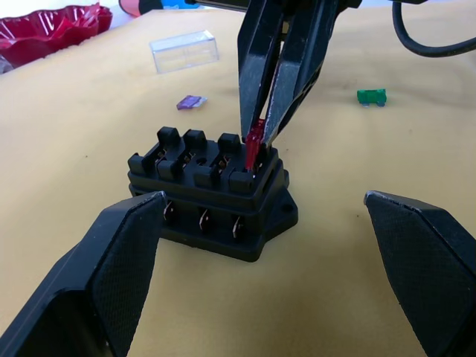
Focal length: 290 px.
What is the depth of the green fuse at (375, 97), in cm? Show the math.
Real size: about 1.9 cm
Edge pixels: (358, 99), (386, 97)
Apparent size = sqrt((386 - 358)^2 + (99 - 97)^2) = 28 px
Distance = focal length * real size / apparent size = 290 * 1.9 / 28 = 19.7 cm
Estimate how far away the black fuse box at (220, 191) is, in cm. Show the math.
Real size: about 7.8 cm
Edge pixels: (129, 168), (297, 212)
Apparent size = sqrt((297 - 129)^2 + (212 - 168)^2) = 174 px
Distance = focal length * real size / apparent size = 290 * 7.8 / 174 = 13.0 cm
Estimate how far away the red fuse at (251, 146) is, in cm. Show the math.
Real size: about 2.1 cm
Edge pixels: (246, 169), (258, 119)
Apparent size = sqrt((258 - 246)^2 + (169 - 119)^2) = 51 px
Distance = focal length * real size / apparent size = 290 * 2.1 / 51 = 11.9 cm
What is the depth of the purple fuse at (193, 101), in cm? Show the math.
Real size: about 2.1 cm
Edge pixels: (178, 103), (205, 100)
Apparent size = sqrt((205 - 178)^2 + (103 - 100)^2) = 27 px
Distance = focal length * real size / apparent size = 290 * 2.1 / 27 = 22.6 cm
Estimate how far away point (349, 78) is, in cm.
23.5
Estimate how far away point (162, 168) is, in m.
0.124
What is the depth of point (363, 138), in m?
0.172
